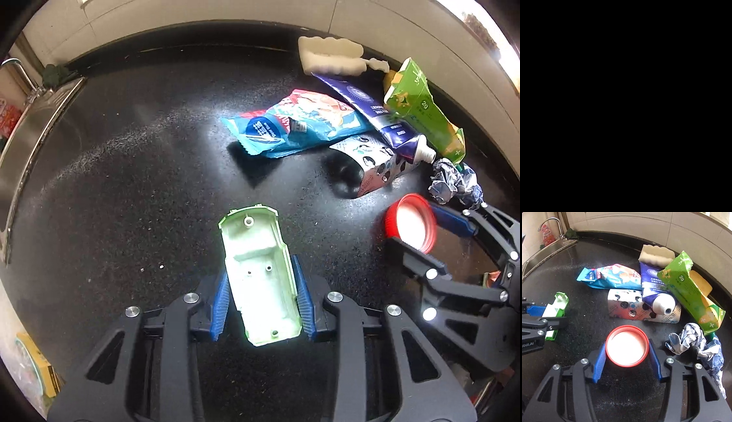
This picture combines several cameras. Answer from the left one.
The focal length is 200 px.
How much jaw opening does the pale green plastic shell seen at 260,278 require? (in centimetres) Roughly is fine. 3cm or so.
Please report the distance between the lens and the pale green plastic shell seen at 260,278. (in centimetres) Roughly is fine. Maybe 11cm.
